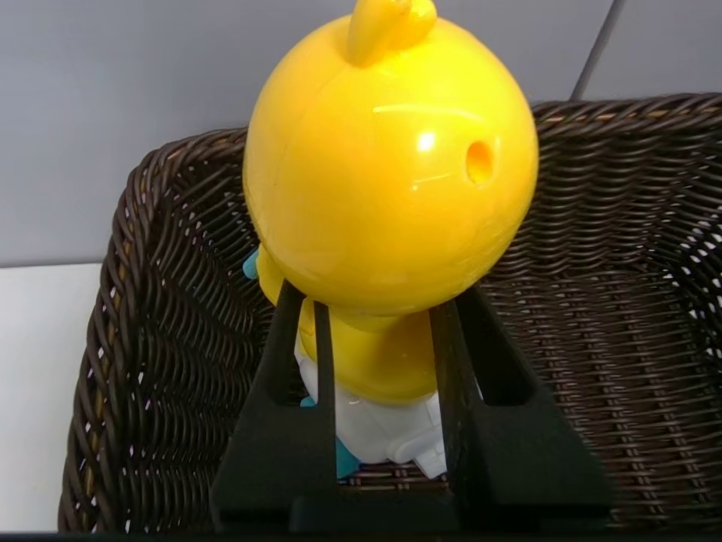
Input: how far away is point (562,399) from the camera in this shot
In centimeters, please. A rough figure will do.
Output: ~24 centimeters.
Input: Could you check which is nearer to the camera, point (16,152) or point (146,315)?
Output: Point (146,315).
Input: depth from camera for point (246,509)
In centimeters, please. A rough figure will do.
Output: ~8 centimeters.
